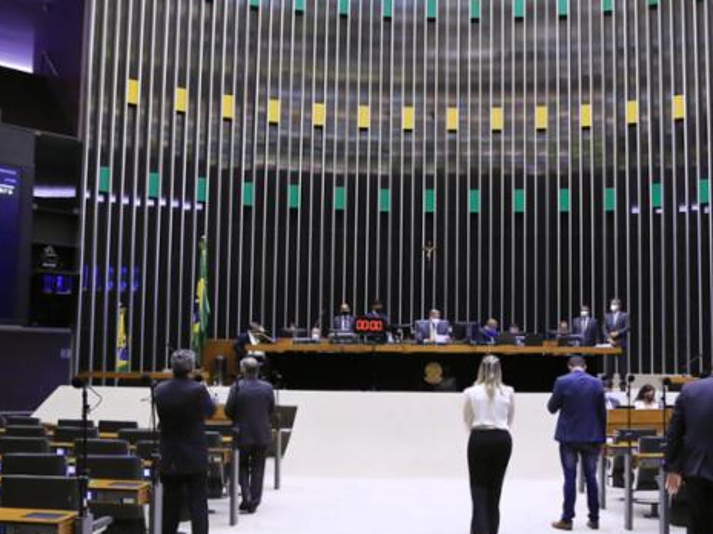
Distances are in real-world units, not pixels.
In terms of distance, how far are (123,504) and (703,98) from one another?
634 inches

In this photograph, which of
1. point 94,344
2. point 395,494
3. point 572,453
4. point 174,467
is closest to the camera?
point 174,467

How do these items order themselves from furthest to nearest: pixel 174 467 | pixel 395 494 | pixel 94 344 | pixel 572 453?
pixel 94 344
pixel 395 494
pixel 572 453
pixel 174 467

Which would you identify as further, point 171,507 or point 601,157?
point 601,157

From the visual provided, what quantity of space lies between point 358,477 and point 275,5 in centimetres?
1228

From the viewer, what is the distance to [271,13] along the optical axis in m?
19.6

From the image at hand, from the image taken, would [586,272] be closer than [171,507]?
No

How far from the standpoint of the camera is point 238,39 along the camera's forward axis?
1930 cm

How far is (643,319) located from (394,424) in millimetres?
8424

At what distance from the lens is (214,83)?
62.7 feet

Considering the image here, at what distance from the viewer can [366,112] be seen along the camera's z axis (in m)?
19.4

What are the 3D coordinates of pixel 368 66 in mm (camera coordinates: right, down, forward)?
(310, -4401, 19619)

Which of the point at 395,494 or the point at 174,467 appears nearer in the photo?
the point at 174,467

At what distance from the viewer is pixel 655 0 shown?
1851cm

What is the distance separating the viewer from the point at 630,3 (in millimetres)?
18796

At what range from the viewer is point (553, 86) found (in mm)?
19043

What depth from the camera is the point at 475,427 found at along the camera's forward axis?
6.46 metres

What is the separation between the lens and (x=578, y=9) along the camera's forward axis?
1915 centimetres

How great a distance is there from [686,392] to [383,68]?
51.9 ft

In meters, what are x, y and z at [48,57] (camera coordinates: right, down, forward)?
(-7.06, -4.77, 21.07)

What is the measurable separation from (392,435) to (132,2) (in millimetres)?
11692

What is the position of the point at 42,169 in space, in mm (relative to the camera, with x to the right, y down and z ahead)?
(-6238, -1886, 18000)

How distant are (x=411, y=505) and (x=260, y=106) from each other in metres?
12.5
